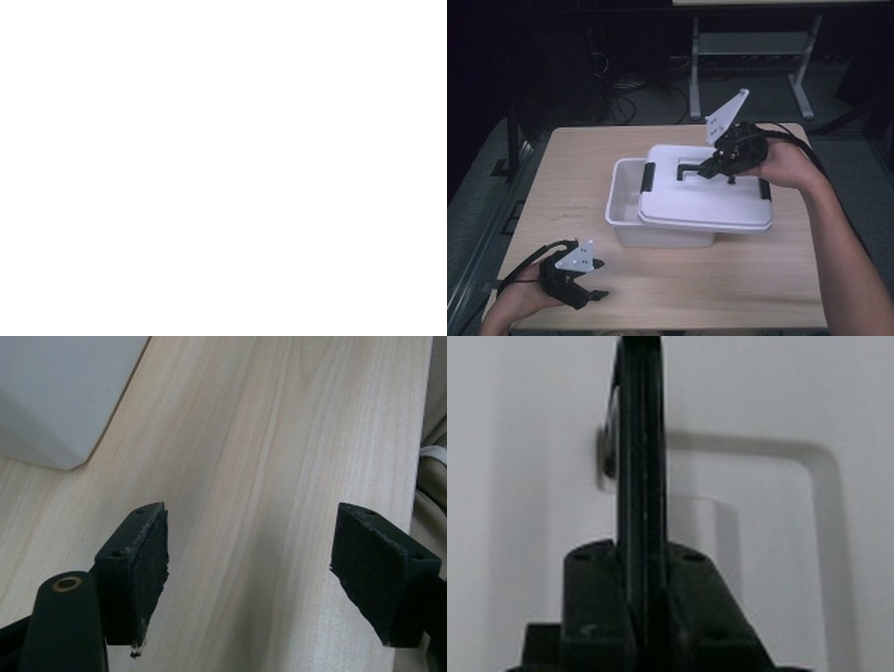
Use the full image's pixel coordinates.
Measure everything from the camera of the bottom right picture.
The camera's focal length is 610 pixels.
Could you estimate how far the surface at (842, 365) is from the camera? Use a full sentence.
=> From the lens, the surface at (842, 365) is about 15.0 cm away.
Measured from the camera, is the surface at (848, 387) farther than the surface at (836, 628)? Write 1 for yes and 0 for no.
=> 1
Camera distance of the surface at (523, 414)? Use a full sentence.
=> The z-distance from the camera to the surface at (523, 414) is 12.8 cm.
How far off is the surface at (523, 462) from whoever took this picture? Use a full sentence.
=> From the viewpoint of this photo, the surface at (523, 462) is 12.3 cm away.
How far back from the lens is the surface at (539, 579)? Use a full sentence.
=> In this image, the depth of the surface at (539, 579) is roughly 11.3 cm.
